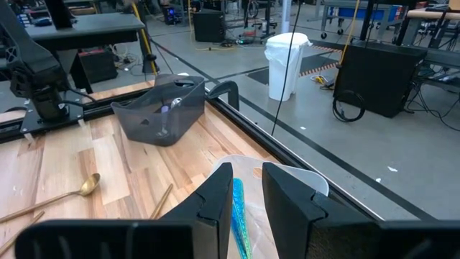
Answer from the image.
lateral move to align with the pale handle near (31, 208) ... 12 inches left
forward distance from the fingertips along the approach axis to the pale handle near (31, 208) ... 8 inches
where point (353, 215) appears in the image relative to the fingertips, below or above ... below
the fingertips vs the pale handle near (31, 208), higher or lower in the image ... higher
